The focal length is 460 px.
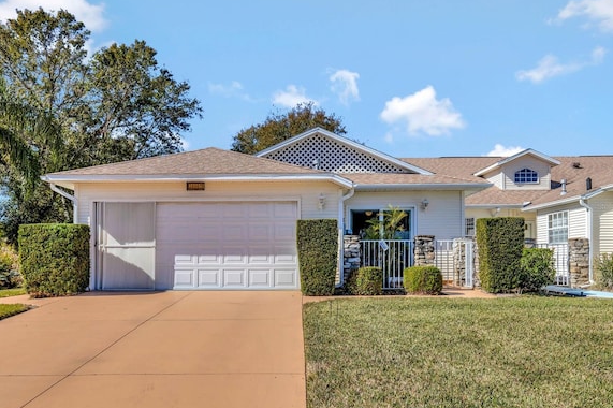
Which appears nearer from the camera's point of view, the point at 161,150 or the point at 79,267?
the point at 79,267

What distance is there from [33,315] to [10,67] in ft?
59.0

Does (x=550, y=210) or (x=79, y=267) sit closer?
(x=79, y=267)

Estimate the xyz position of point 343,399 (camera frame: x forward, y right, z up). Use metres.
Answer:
(3.85, 0.31, -1.65)

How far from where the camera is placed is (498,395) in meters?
3.93

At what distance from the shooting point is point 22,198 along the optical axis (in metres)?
18.4

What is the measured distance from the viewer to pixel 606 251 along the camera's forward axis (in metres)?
14.4

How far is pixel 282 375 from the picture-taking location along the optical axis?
4631mm

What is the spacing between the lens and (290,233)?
11.1m

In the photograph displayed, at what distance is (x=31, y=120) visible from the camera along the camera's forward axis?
14.3 metres

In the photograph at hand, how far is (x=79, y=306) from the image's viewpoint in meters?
8.63

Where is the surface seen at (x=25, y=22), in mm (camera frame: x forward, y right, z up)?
(20617, -12957, 8381)

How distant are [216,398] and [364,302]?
5.15 m

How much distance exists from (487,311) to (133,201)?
8.25 m

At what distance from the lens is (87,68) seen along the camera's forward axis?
21.5 metres

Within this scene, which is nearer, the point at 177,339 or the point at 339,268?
the point at 177,339

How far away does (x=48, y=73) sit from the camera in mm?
21072

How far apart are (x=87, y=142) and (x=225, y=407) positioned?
64.5 feet

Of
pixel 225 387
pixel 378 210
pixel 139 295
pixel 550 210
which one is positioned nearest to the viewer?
pixel 225 387

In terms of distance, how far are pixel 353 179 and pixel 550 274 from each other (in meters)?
5.64

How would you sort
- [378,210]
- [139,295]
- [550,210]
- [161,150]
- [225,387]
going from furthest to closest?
1. [161,150]
2. [550,210]
3. [378,210]
4. [139,295]
5. [225,387]

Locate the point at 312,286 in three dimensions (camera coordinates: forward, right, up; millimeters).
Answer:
(9986, 137, -1800)

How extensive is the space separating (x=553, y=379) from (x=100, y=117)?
21675 mm
